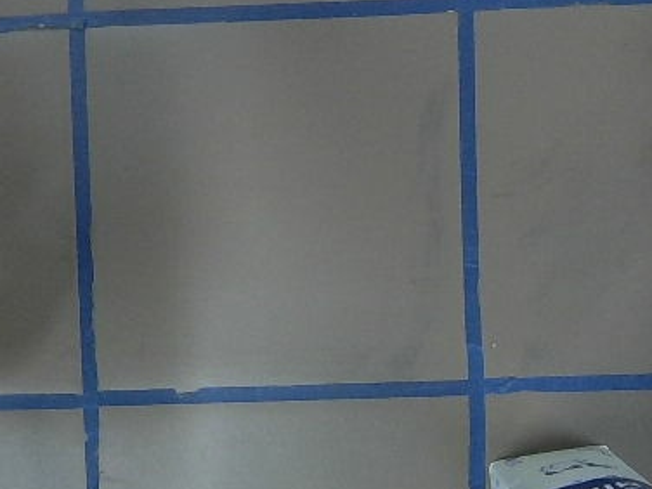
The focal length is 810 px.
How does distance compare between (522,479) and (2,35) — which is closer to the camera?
(522,479)

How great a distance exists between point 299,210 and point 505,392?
0.569 ft

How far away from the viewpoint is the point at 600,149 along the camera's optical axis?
498 millimetres

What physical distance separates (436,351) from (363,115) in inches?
6.07

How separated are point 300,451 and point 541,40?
29.7 cm

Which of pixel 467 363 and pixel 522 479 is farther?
pixel 467 363

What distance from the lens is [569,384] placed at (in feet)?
1.629

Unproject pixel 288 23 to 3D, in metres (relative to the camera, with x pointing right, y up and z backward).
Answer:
(-0.023, 0.136, -0.513)

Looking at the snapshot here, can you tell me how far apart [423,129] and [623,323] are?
0.174 m

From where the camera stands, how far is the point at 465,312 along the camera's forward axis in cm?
50.2

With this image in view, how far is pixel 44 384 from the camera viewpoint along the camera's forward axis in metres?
0.518

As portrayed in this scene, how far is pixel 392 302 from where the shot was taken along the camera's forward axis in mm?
505

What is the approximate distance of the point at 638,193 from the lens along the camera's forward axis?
1.627 feet

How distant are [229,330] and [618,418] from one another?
0.252m

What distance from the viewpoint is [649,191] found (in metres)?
0.496

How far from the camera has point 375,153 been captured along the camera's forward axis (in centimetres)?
50.8

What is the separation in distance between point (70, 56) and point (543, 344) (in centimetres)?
34.7

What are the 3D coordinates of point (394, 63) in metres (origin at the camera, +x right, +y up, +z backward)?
(0.043, 0.112, -0.508)

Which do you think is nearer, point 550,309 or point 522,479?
point 522,479

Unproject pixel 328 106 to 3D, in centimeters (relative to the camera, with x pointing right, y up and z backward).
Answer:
(0.2, 8.5, -51.0)

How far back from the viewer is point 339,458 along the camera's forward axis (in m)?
0.505
